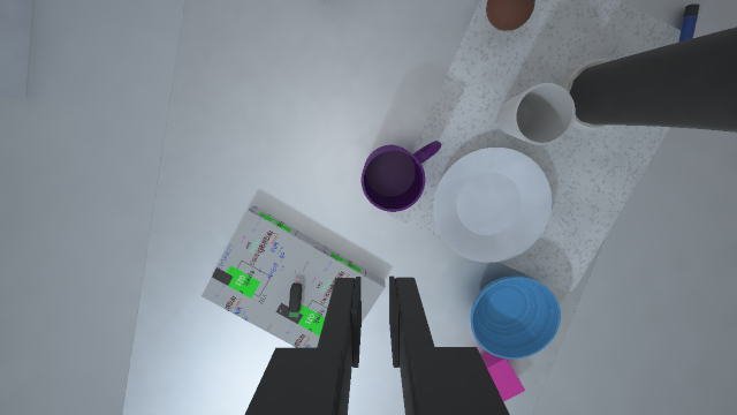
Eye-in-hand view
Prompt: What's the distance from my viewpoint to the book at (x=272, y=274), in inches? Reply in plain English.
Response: The camera sees the book at (x=272, y=274) at a depth of 21.4 inches.

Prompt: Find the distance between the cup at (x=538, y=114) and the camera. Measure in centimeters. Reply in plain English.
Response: Looking through the camera, the cup at (x=538, y=114) is about 49.4 centimeters away.

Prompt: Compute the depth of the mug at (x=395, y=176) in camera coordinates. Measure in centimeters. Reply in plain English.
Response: Relative to the camera, the mug at (x=395, y=176) sits at a depth of 53.3 centimeters.

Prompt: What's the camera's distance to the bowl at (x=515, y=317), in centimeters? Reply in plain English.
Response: In camera coordinates, the bowl at (x=515, y=317) has a depth of 57.3 centimeters.

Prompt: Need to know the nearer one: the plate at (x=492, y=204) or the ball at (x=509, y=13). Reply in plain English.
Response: In the comparison between the plate at (x=492, y=204) and the ball at (x=509, y=13), the closer to the camera is the ball.

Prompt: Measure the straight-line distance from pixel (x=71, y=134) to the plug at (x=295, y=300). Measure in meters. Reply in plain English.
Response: Pixel (x=71, y=134) and the plug at (x=295, y=300) sit about 1.186 meters from each other.

